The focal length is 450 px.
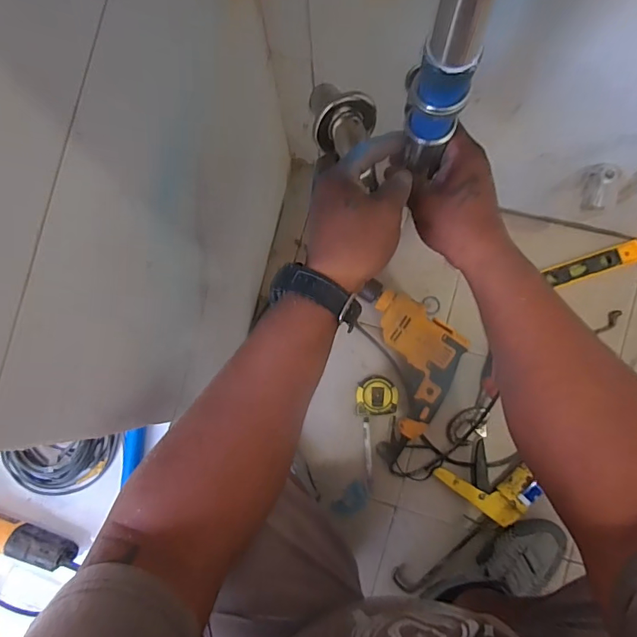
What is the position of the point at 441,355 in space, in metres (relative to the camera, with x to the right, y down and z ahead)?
(0.204, 0.067, 0.756)

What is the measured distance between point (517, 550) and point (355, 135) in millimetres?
673

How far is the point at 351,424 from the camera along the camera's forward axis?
31.08 inches

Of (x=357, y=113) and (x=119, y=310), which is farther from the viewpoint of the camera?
(x=357, y=113)

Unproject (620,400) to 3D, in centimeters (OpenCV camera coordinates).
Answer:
(20.4, 5.7, 31.0)

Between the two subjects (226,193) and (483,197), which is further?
(226,193)

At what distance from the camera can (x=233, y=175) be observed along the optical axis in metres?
0.56

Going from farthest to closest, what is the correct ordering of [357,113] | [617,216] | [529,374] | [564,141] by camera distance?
[617,216], [564,141], [357,113], [529,374]

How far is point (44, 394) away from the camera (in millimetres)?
276

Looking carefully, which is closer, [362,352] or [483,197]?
[483,197]

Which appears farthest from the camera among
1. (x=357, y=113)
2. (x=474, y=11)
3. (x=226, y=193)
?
(x=226, y=193)

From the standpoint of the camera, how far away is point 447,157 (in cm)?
39.8

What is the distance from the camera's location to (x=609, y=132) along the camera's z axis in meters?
0.60

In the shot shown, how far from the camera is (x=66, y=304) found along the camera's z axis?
0.931 ft

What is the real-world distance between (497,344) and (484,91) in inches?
13.72

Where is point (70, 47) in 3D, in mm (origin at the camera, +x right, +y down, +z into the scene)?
(-141, -151, 259)

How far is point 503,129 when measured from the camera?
0.63 meters

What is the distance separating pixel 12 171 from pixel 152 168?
0.15m

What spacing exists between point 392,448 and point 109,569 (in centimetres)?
58.7

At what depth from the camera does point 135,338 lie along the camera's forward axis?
1.270 ft

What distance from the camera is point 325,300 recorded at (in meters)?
0.33

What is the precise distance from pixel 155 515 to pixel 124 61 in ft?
0.99

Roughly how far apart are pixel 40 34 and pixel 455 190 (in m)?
0.30
